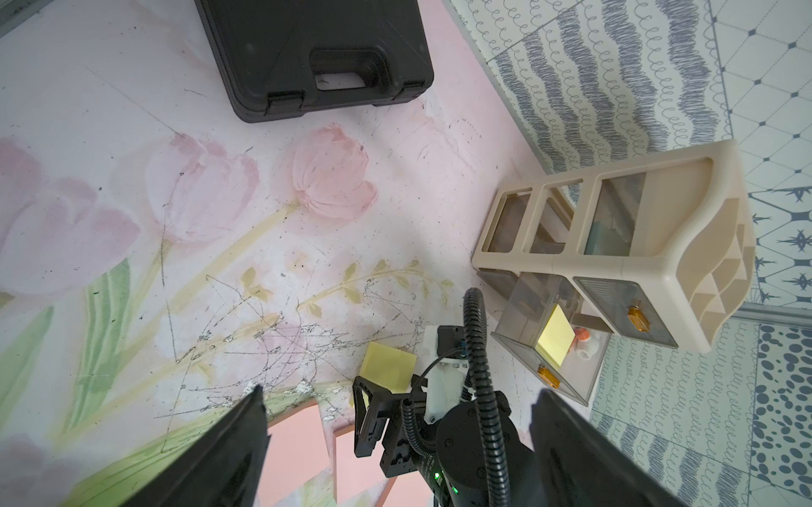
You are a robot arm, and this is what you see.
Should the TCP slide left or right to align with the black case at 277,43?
left
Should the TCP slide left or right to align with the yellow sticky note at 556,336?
right
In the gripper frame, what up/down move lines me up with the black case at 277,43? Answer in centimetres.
12.5 cm up
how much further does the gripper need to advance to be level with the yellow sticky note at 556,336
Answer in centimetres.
26.0 cm
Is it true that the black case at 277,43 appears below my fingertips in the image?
no
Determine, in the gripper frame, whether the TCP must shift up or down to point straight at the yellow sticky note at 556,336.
down
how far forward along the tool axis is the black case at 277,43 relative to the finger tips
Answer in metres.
0.238 m
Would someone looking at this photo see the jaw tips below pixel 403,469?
no
